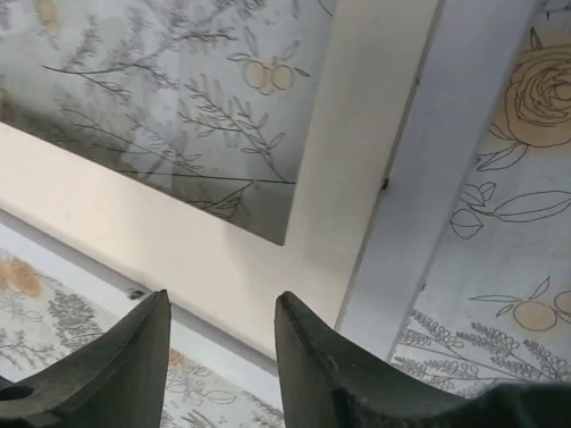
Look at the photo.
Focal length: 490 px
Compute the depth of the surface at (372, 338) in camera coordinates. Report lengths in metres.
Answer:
0.161 m.
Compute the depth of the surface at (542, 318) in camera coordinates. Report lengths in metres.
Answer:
0.161 m.
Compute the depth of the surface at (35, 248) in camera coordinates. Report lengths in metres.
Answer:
0.230 m.
